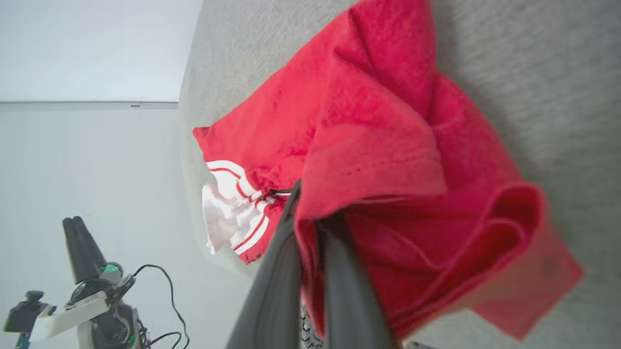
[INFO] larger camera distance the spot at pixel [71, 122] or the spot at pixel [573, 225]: spot at pixel [71, 122]
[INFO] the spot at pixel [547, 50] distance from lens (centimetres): 8
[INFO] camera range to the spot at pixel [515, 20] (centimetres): 9
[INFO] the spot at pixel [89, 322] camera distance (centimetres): 29
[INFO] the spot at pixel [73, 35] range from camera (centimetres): 59
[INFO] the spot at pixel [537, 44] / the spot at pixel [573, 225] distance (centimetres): 7
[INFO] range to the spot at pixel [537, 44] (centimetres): 8
